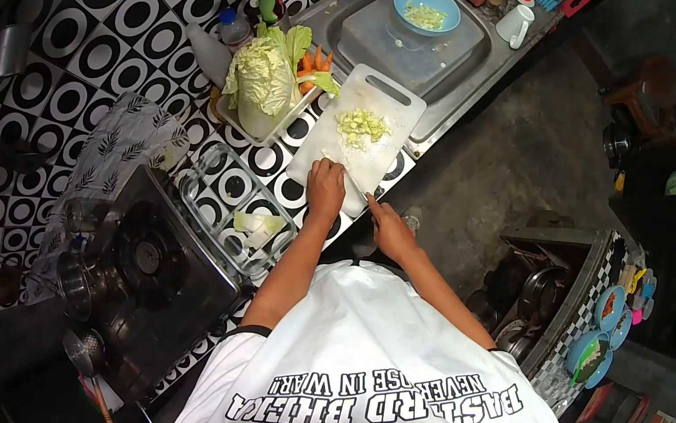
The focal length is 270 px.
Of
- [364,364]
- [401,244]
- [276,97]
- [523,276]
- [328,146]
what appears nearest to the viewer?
[364,364]

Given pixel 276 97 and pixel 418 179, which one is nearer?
pixel 276 97

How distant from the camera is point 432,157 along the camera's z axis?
142.0cm

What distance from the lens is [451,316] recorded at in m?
0.392

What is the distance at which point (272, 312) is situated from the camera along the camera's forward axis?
364 millimetres

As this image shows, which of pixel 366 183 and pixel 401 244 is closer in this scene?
pixel 401 244

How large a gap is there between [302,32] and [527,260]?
1.517m

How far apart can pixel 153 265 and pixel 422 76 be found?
76.2 cm

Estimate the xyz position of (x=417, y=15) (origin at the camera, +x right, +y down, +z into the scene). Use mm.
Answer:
(198, -505, 549)

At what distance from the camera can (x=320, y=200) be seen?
0.534m

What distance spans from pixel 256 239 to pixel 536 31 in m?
1.106

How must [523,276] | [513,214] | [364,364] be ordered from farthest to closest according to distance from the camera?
1. [513,214]
2. [523,276]
3. [364,364]

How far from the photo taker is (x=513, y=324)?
103.6 cm

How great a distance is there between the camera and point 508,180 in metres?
1.408

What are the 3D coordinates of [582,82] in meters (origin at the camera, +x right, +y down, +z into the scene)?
(1.833, -0.959, 1.256)

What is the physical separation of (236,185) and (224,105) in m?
0.186

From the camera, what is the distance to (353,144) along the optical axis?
0.600 metres

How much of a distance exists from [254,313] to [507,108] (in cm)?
176.6

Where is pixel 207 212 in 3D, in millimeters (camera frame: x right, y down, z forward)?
(-312, 4, 603)

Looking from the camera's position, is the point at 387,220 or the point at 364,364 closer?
the point at 364,364

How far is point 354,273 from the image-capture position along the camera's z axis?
45.9cm

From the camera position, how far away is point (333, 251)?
4.435 ft

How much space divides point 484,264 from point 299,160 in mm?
1308
